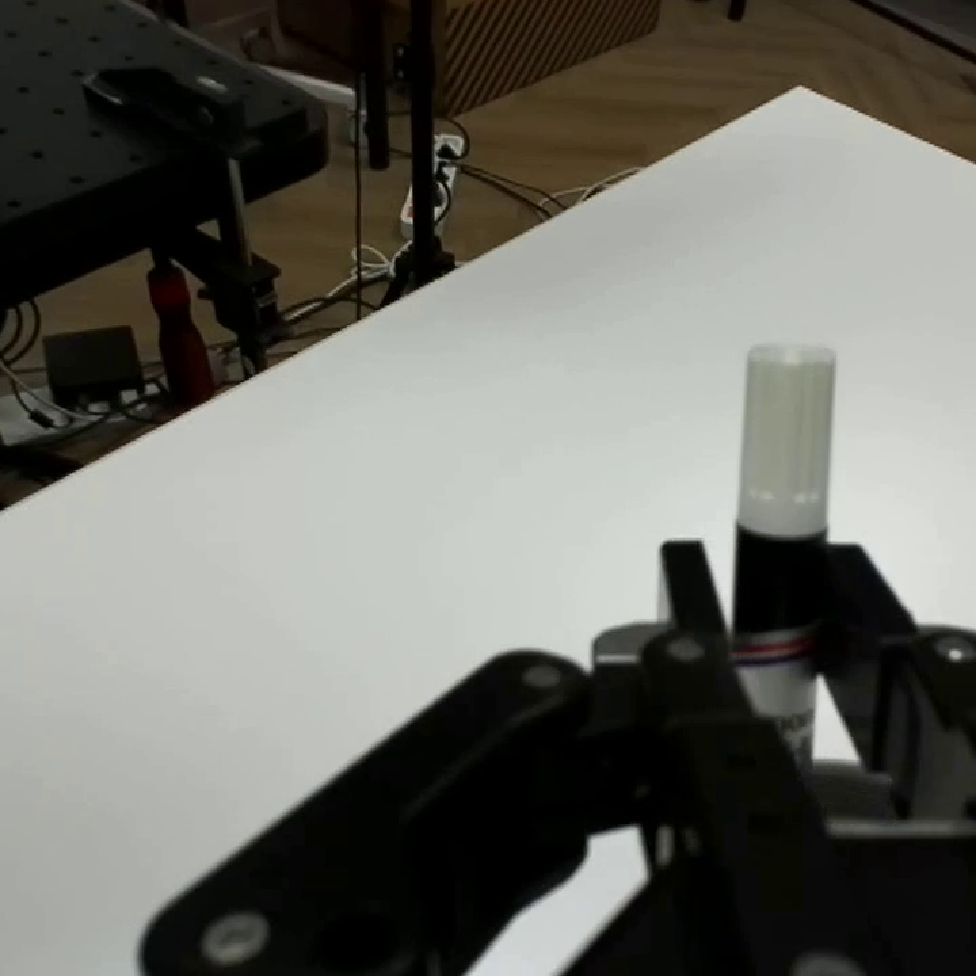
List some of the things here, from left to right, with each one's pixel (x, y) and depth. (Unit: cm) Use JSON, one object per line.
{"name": "black power adapter", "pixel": [92, 366], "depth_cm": 137.1}
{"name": "red screwdriver", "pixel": [183, 351], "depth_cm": 60.8}
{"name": "black clamp", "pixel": [202, 110], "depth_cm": 45.8}
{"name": "white power strip", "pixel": [449, 148], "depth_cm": 198.5}

